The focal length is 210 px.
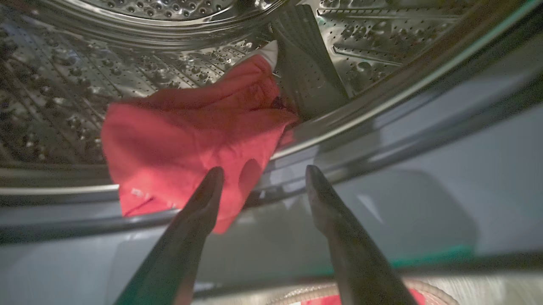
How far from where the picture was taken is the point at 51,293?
0.136 meters

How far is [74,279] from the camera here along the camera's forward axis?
0.474ft

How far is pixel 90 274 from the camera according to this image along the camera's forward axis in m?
0.149

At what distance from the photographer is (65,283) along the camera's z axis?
14.1cm

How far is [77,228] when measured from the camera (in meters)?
0.153

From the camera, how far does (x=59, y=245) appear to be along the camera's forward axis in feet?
0.485

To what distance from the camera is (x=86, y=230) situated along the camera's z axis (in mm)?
155

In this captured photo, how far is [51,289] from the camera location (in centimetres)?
13.7

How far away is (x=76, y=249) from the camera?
0.495 ft
